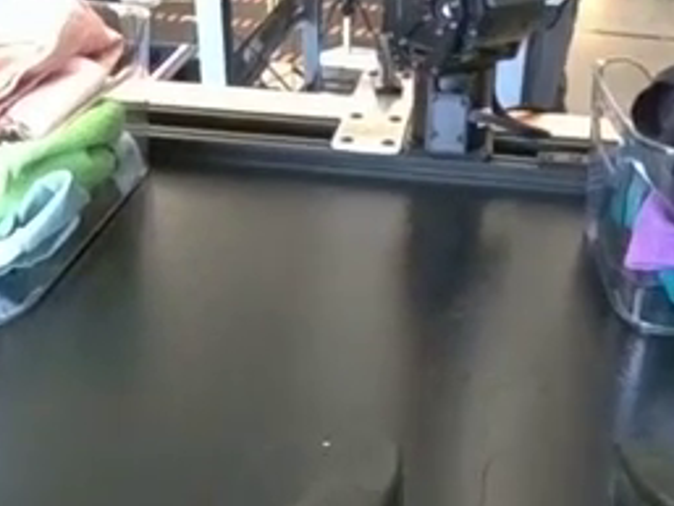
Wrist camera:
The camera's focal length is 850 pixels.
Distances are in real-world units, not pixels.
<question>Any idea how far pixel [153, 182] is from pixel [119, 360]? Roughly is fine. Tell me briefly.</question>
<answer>Just about 22 centimeters.</answer>
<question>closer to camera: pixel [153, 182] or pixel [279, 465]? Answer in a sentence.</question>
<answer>Pixel [279, 465] is closer.</answer>
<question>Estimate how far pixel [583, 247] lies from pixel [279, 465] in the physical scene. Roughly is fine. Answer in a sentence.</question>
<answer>I'd say 27 centimeters.</answer>
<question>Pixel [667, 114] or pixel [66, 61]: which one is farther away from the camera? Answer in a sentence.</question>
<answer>That would be pixel [66, 61].</answer>
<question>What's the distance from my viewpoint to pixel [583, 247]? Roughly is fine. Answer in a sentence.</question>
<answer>Pixel [583, 247] sits about 54 centimeters away.</answer>
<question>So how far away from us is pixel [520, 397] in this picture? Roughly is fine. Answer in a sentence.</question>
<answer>The camera is 40 centimeters from pixel [520, 397].</answer>
